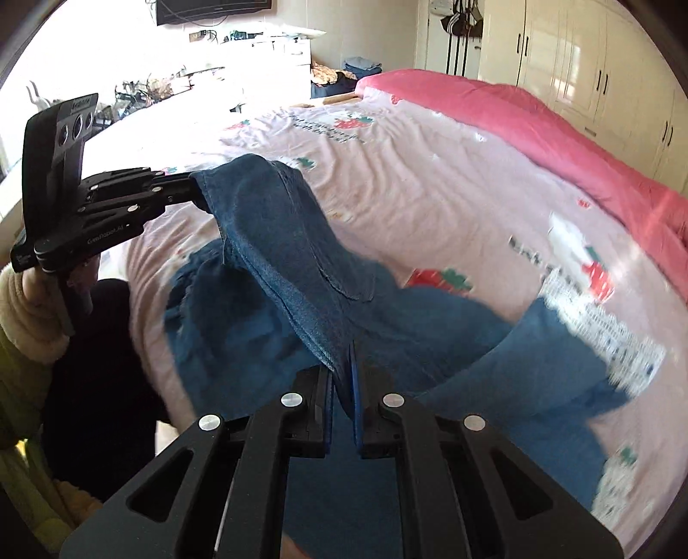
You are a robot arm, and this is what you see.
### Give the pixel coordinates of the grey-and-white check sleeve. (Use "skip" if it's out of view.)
skip

